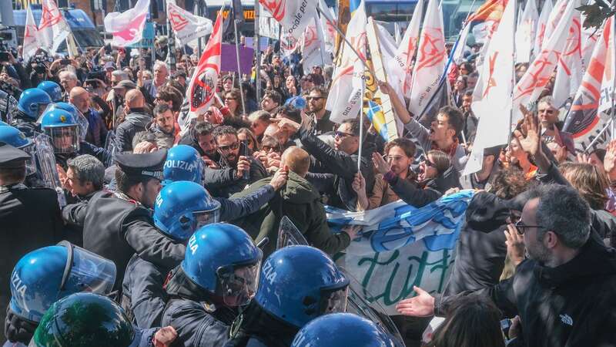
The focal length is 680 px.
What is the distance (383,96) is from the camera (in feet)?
22.1

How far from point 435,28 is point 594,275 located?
19.7 ft

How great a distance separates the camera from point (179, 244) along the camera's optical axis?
3.24 meters

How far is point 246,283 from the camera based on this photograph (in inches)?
108

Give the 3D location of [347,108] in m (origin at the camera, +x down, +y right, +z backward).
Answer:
(-0.73, 0.44, -7.58)

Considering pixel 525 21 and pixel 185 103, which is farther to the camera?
pixel 525 21

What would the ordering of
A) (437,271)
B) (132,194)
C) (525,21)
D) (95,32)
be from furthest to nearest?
1. (95,32)
2. (525,21)
3. (437,271)
4. (132,194)

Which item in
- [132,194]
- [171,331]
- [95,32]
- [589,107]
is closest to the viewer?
[171,331]

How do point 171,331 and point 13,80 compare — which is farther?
point 13,80

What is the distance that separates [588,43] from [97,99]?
22.7 ft

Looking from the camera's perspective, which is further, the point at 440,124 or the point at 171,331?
the point at 440,124

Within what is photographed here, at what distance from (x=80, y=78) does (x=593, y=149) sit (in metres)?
11.4

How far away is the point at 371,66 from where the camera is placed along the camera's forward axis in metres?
7.40

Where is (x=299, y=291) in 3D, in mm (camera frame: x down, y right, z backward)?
(398, -27, -2279)

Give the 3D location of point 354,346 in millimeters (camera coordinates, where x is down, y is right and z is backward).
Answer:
(438, 118, -1713)

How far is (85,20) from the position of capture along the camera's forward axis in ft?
108

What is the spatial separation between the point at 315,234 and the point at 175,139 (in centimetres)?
272

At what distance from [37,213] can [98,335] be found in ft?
7.79

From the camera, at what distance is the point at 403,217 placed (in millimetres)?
5312

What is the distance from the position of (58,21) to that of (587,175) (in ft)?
39.0

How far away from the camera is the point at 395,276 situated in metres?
5.33

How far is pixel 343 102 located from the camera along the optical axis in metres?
7.61

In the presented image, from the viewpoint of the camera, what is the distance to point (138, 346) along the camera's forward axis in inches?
82.2
